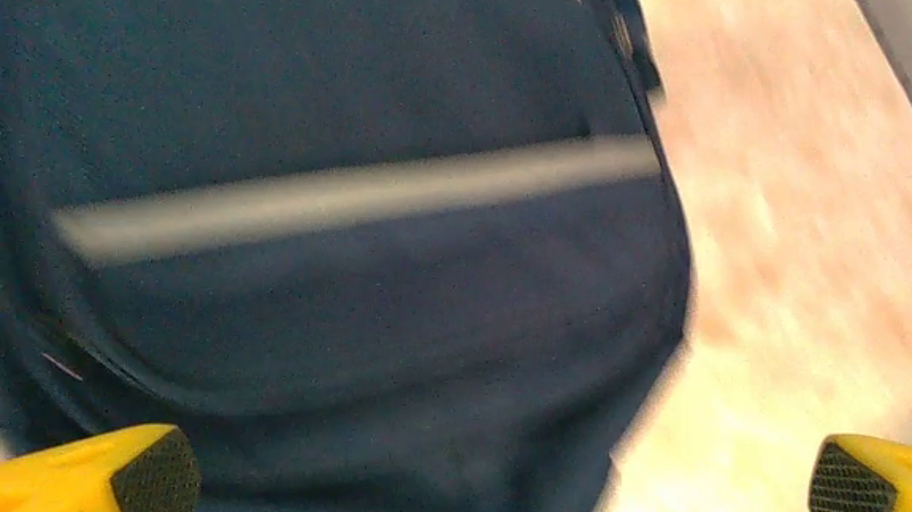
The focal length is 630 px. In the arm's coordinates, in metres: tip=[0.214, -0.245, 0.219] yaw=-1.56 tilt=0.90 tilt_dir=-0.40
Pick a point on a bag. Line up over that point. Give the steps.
Bag: at (343, 221)
Where the gripper would land: (325, 458)
Error right in the image ≈ -0.007 m, ignoring height (the point only appears right of the landing spot because of the viewpoint)
Error up in the image ≈ 0.071 m
Image right, in the arm's axes = (cos(yaw), sin(yaw)) = (cos(-1.56), sin(-1.56)) = (0.011, -1.000)
Image up, in the arm's axes = (-sin(yaw), cos(yaw)) = (1.000, 0.011)
Move = error right * image right + error up * image up = -0.007 * (0.011, -1.000) + 0.071 * (1.000, 0.011) = (0.071, 0.008) m
Goal = tip + move = (0.214, -0.245) + (0.071, 0.008) = (0.285, -0.237) m
Distance to move = sqrt(0.071^2 + 0.008^2) = 0.071 m
Lined up before moving (within 0.02 m)? 0.071 >= 0.02, so no
